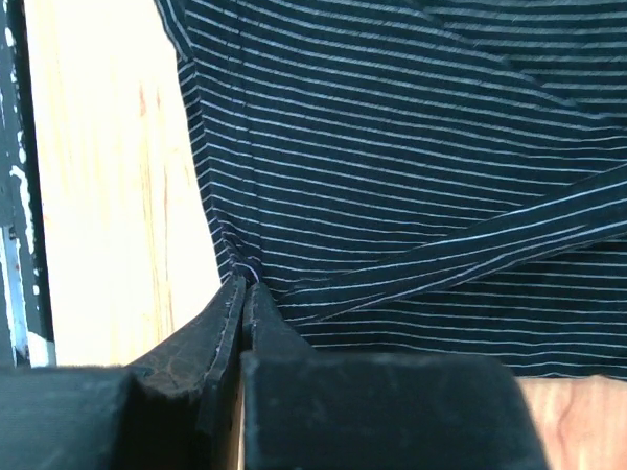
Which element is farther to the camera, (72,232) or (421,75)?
(72,232)

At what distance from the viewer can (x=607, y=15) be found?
18.2 centimetres

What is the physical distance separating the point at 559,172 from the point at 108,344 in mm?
223

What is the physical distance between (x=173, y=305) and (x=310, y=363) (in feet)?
0.647

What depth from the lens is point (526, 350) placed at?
0.656 ft

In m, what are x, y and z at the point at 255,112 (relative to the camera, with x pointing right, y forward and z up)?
(-0.026, 0.192, 0.053)

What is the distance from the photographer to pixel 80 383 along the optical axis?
3.1 centimetres

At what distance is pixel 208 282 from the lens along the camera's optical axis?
214mm

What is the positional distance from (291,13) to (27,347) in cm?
21.6

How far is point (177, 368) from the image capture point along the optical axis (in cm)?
7.7

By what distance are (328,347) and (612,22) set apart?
171mm

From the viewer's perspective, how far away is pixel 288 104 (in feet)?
0.622

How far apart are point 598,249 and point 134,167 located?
20.6 centimetres

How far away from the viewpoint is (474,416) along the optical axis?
0.033 metres

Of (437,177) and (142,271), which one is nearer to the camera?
(437,177)

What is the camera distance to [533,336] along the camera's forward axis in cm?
19.9

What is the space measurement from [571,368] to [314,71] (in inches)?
6.52

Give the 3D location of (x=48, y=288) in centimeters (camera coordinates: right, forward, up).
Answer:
(-14.0, 22.2, -2.9)

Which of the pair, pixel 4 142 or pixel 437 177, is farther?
pixel 4 142

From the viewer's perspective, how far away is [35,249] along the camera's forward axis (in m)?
0.220

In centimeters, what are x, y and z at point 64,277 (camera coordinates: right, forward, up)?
(-13.0, 21.9, -2.2)
